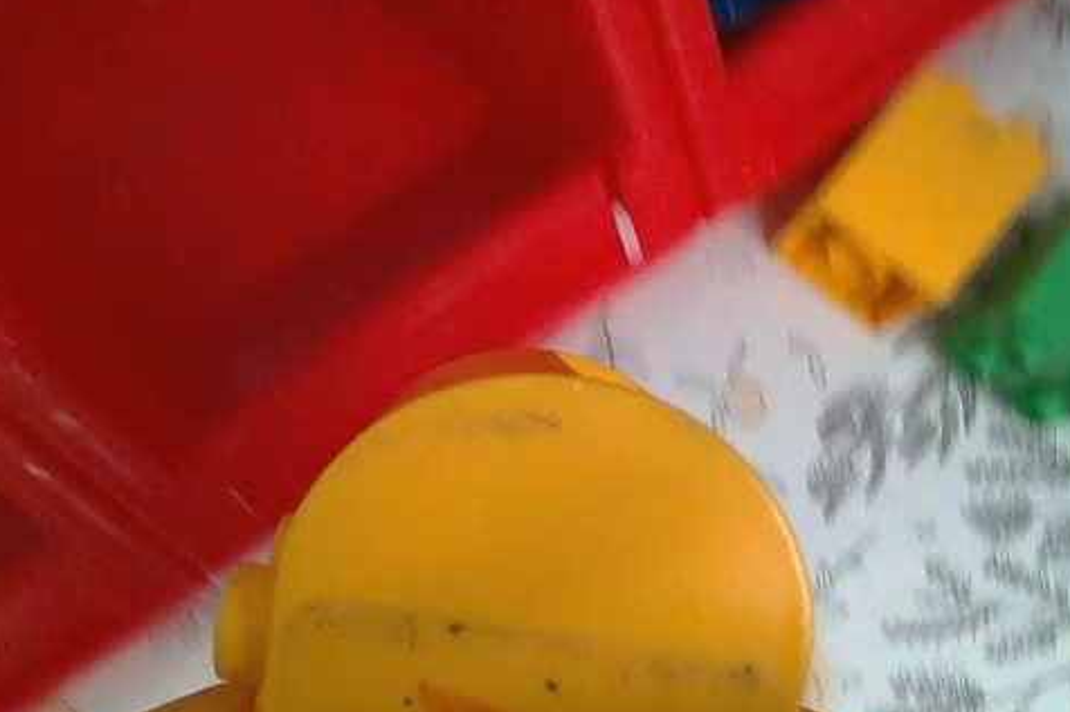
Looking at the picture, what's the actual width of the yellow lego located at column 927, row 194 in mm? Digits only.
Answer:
33
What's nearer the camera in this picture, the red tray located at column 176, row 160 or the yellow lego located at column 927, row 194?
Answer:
yellow lego
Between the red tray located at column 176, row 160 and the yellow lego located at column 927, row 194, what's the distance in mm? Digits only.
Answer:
167
